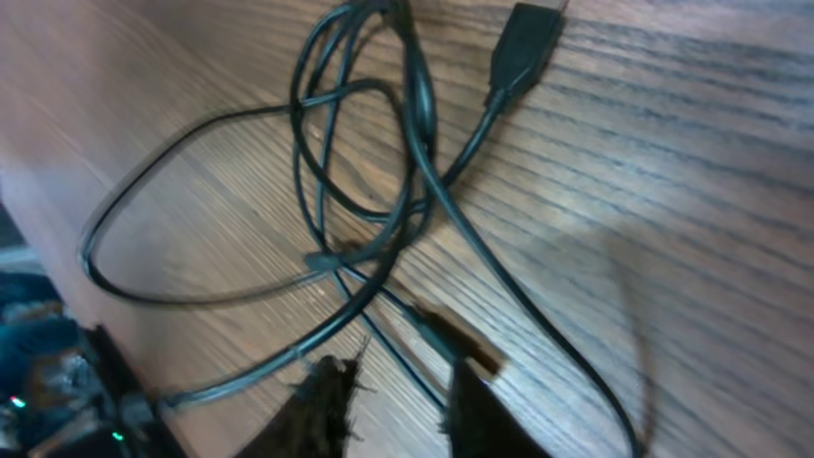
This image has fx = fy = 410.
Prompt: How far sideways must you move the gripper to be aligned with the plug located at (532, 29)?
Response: Right 42 millimeters.

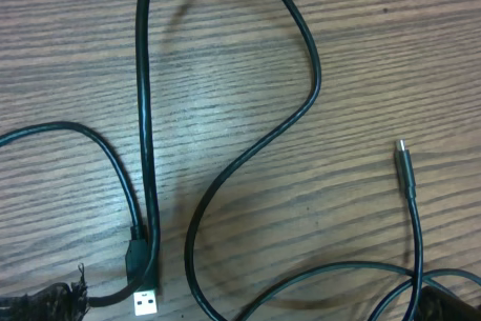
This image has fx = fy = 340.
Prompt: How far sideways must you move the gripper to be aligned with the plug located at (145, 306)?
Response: Left 58 millimeters.

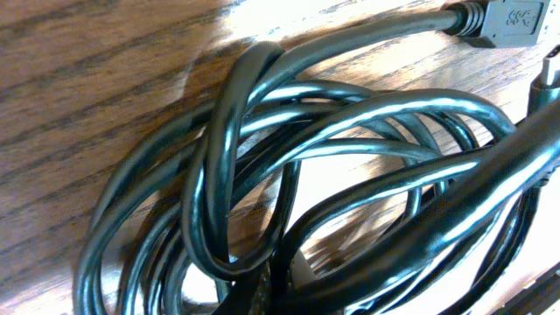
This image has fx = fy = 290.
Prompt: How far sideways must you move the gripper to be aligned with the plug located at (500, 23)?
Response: Right 64 millimeters.

